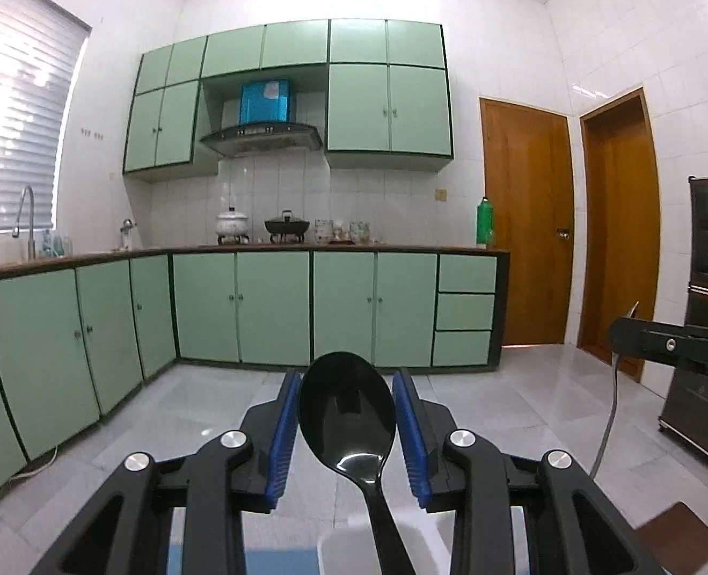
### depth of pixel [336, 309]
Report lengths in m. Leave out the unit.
1.903

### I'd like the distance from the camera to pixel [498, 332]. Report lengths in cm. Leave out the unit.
190.2

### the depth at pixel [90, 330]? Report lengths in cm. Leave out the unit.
110.0

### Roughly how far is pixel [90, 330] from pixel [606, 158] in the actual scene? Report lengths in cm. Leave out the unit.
361.8

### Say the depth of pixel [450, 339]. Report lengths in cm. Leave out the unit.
191.6

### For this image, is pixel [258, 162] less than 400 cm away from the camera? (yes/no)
yes

